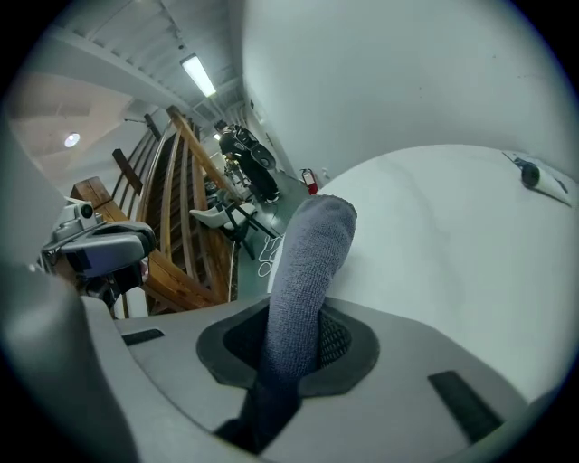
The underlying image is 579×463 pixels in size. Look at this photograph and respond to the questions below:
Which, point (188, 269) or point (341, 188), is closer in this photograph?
point (341, 188)

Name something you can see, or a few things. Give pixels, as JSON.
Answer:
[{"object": "counter", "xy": [452, 244]}, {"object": "cloth", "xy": [306, 263]}]

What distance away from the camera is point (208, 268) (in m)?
1.08

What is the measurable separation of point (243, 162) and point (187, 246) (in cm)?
165.3

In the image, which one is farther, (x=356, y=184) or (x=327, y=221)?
(x=356, y=184)

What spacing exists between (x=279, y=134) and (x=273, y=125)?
174mm

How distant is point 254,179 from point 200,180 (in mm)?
872

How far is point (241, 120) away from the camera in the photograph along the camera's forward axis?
126.31 inches

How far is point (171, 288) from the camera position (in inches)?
22.43

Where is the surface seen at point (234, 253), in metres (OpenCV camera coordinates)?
(-0.718, 0.322, 1.649)

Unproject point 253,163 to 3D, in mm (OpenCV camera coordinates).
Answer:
(-602, -1043, 2032)

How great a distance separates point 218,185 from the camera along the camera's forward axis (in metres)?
2.27

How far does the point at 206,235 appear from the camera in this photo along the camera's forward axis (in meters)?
1.31

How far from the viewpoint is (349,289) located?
0.399 feet

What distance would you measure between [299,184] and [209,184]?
5.681ft

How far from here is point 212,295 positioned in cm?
81.3

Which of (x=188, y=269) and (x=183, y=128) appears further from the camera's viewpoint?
(x=183, y=128)

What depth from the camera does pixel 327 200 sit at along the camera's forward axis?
0.11 meters
